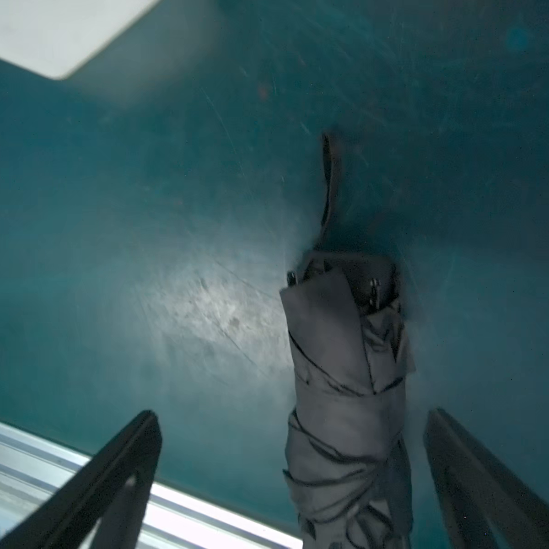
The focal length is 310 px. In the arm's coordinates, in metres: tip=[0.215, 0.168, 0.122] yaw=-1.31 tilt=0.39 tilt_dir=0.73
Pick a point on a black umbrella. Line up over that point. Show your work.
Black umbrella: at (346, 371)
Going straight down, the gripper lands at: (318, 359)
Gap right in the image ~ 0.013 m
Gap up in the image ~ -0.003 m
Image right, in the arm's axes = (cos(yaw), sin(yaw)) = (cos(-1.31), sin(-1.31)) = (0.258, -0.966)
Image up, in the arm's axes = (-sin(yaw), cos(yaw)) = (0.966, 0.258)
Move = gap right * image right + gap up * image up = 0.013 * (0.258, -0.966) + (-0.003) * (0.966, 0.258) = (0.000, -0.013) m
Goal = tip + move = (0.215, 0.168) + (0.000, -0.013) = (0.215, 0.155) m
Length of the move = sqrt(0.000**2 + (-0.013)**2) = 0.013 m
Already lined up (within 0.02 m)? 0.013 < 0.02, so yes
